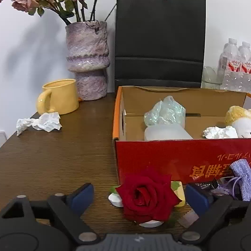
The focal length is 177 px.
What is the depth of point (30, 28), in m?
0.46
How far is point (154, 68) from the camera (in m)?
0.47
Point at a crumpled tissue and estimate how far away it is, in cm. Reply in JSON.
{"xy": [220, 132], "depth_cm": 27.7}
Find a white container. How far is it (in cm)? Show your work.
Location: (167, 132)
Endpoints: (144, 132), (186, 131)
Size in the image = sqrt((186 - 144)^2 + (132 - 131)^2) = 42 px
Real size: about 6.5 cm
Distance from the camera = focal length * real size / size in the image = 177 * 6.5 / 42 = 27.4 cm
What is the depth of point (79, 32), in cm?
39.2
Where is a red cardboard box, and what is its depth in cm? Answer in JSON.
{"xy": [209, 156], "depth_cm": 19.4}
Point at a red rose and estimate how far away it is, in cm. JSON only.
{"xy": [146, 196], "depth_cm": 15.1}
